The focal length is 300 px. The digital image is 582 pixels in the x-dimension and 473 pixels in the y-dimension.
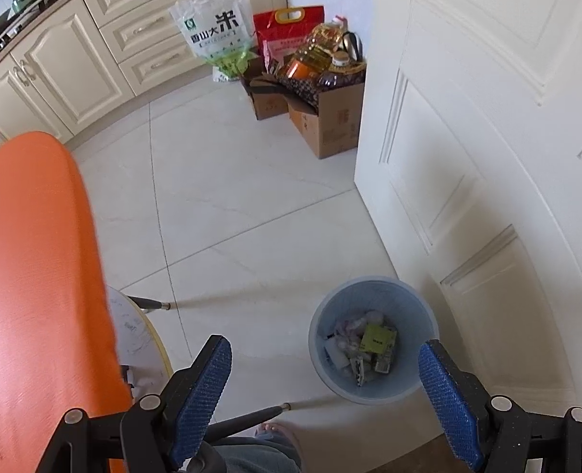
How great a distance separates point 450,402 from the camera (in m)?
0.076

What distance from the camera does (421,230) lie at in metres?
0.563

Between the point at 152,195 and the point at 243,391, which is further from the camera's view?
the point at 152,195

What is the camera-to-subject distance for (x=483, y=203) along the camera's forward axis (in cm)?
32.8

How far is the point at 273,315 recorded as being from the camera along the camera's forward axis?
0.943 meters

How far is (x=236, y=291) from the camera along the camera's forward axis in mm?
994

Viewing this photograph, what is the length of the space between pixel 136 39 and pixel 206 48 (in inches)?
13.03

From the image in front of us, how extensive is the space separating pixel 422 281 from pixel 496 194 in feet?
1.227

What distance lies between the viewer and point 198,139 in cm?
131.0

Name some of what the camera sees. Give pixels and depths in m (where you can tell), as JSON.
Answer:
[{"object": "upright blue bin", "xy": [411, 313]}, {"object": "orange table", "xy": [25, 293]}, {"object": "white door", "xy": [539, 130], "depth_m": 0.199}]

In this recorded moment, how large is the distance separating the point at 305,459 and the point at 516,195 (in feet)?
2.836

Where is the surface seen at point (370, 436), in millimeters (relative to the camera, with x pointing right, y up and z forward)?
(217, -578, 725)

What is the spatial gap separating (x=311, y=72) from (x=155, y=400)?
0.982 meters

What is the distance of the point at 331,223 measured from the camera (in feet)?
3.437

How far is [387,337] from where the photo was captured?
66.6 cm

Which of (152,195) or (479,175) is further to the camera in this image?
(152,195)

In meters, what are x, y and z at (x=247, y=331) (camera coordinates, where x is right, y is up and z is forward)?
(-0.143, -0.298, 0.933)

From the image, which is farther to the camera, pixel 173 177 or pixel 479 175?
pixel 173 177
